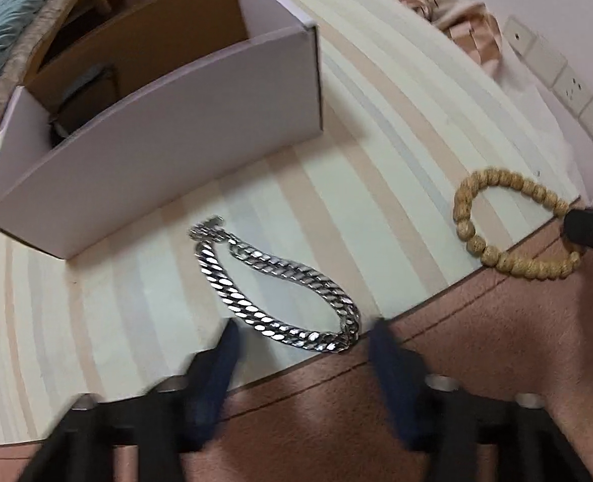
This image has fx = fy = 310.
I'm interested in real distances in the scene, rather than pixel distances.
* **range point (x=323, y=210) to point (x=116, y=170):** 10.1 centimetres
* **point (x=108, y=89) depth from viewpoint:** 15.3 centimetres
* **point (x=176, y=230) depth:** 15.5 centimetres
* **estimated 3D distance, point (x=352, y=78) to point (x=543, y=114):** 57.4 centimetres
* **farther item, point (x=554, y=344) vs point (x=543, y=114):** point (x=543, y=114)
